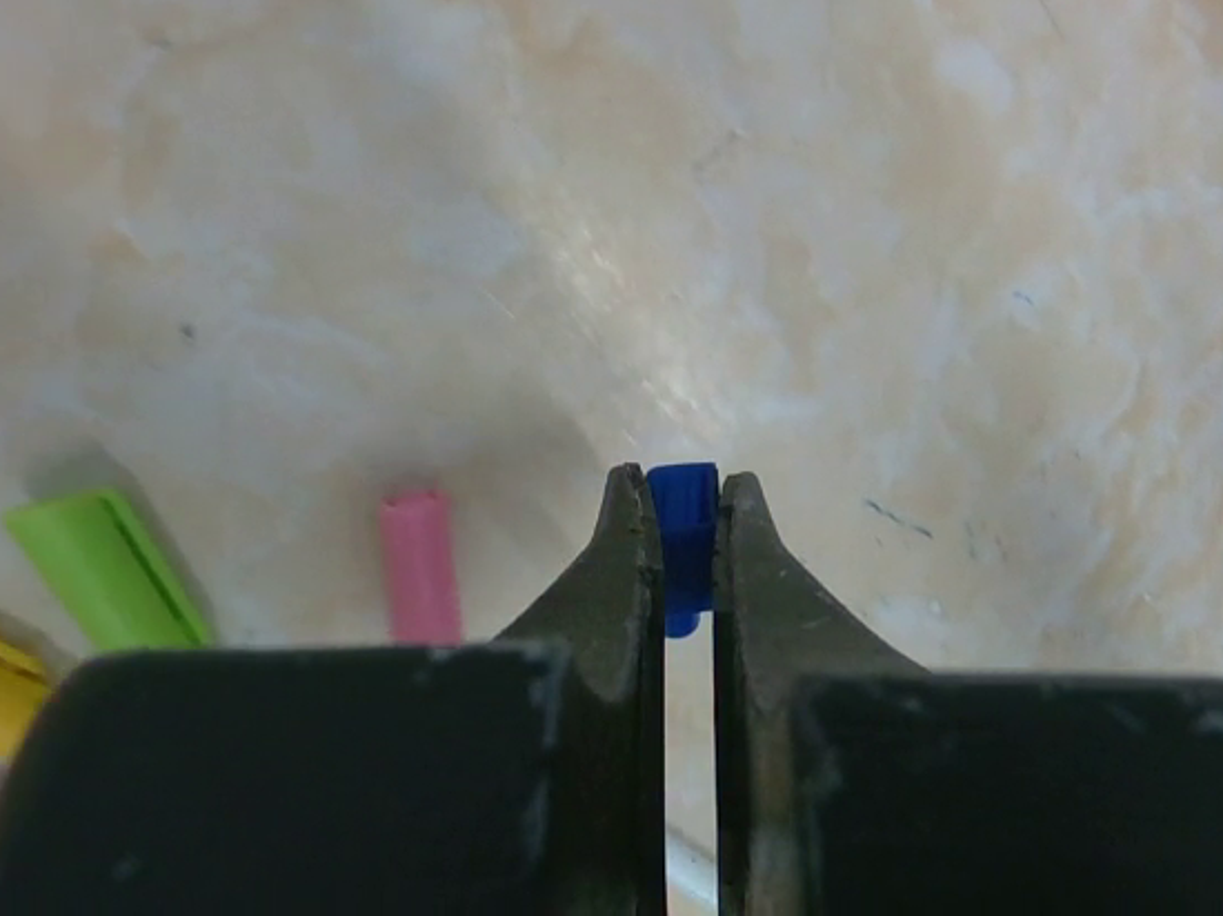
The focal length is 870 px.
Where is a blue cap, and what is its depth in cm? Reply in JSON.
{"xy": [685, 488], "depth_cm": 13.3}
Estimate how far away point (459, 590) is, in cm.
16.9
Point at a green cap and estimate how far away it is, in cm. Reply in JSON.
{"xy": [87, 543], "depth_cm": 13.4}
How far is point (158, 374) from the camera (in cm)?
14.3
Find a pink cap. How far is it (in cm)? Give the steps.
Position in the image: (423, 592)
Opposite edges: (386, 573), (453, 566)
Apparent span = sqrt((453 - 386)^2 + (573 - 566)^2) = 67 px
Actual span ≈ 1.2 cm
Distance = focal length * actual span / apparent span = 870 * 1.2 / 67 = 15.6 cm
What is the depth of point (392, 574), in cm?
16.0
